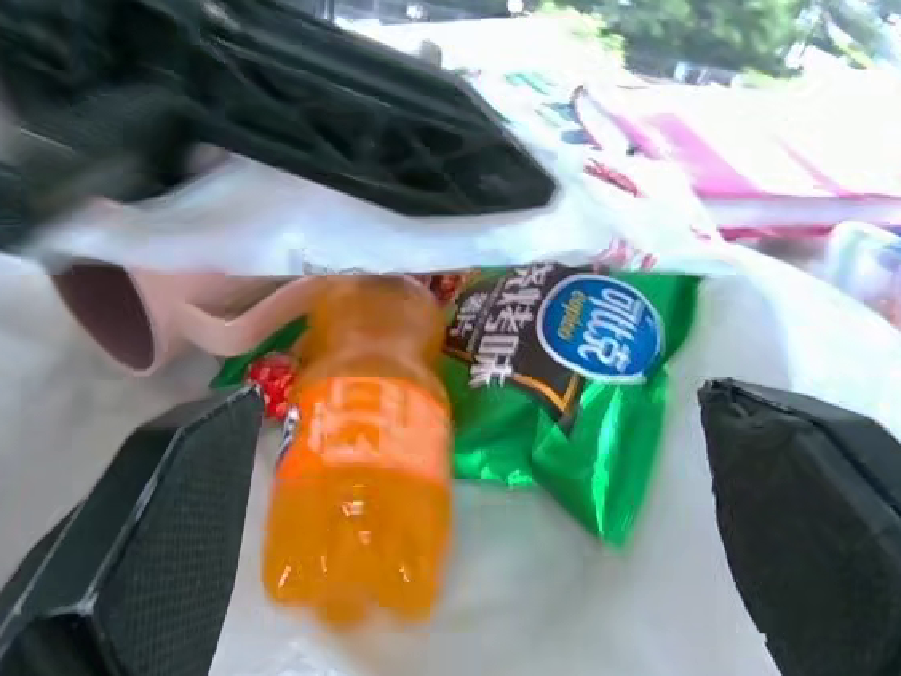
the orange drink bottle located at (353, 454) tip-to-tip length (mm) = 113
the orange drink bottle located at (353, 454) breadth (mm) = 48
closer: the green snack packet located at (583, 384) or the orange drink bottle located at (353, 454) = orange drink bottle
